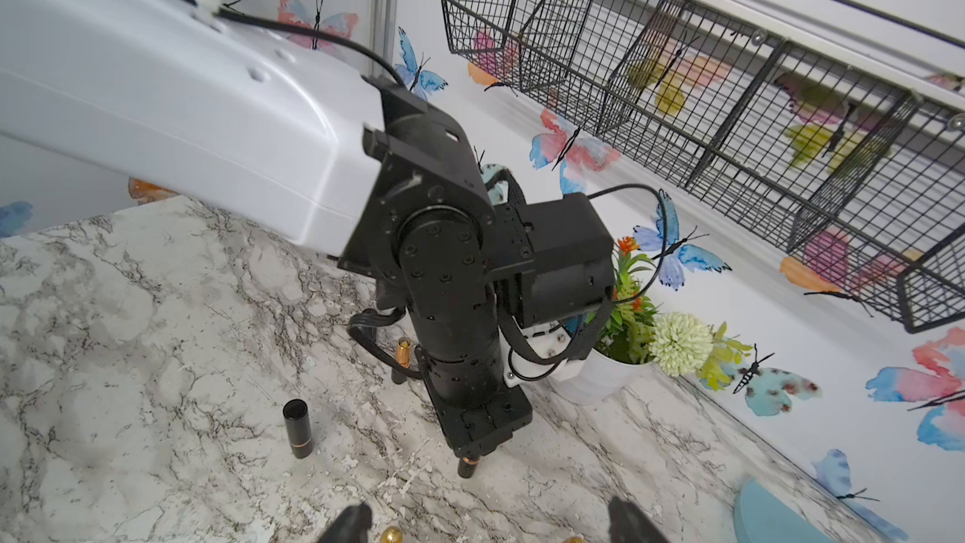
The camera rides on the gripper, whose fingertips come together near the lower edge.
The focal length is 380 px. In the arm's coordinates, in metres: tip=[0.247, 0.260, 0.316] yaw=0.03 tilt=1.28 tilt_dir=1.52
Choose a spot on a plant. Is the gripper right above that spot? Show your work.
Plant: at (632, 328)
Where the gripper would land: below the picture
Gap right in the picture ≈ 0.217 m
Gap up in the picture ≈ 0.265 m
Picture right, in the arm's axes = (cos(yaw), sin(yaw)) = (cos(0.03), sin(0.03)) = (1.000, 0.030)
Picture up, in the arm's axes = (-sin(yaw), cos(yaw)) = (-0.030, 1.000)
Move = gap right × picture right + gap up × picture up = 0.217 × (1.000, 0.030) + 0.265 × (-0.030, 1.000) = (0.209, 0.272) m
New position = tip + move = (0.247, 0.260) + (0.209, 0.272) = (0.456, 0.532) m
Length of the move = √(0.209² + 0.272²) = 0.343 m
Lined up (within 0.02 m)? 0.343 ≥ 0.02, so no
